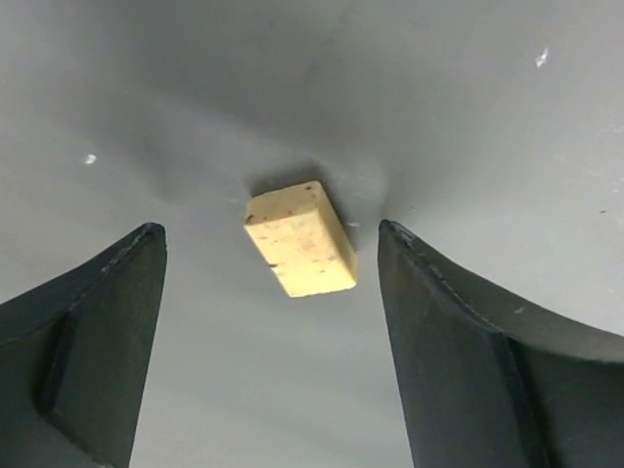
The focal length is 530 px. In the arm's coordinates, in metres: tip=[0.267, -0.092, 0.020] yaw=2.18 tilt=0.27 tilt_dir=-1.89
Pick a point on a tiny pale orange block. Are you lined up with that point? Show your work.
Tiny pale orange block: pixel (299, 238)
Spot straight below the gripper: (269, 233)
Error right in the image: about 0.010 m
Error up in the image: about 0.005 m
Image right, in the arm's axes = (cos(yaw), sin(yaw)) = (cos(2.18), sin(2.18)) = (-0.572, 0.820)
Image up, in the arm's axes = (-sin(yaw), cos(yaw)) = (-0.820, -0.572)
Move = error right * image right + error up * image up = 0.010 * (-0.572, 0.820) + 0.005 * (-0.820, -0.572) = (-0.010, 0.005) m
New position = tip + move = (0.267, -0.092) + (-0.010, 0.005) = (0.257, -0.087) m
Length of the move = sqrt((-0.010)^2 + 0.005^2) = 0.011 m
Lined up (within 0.02 m)? 0.011 < 0.02, so yes
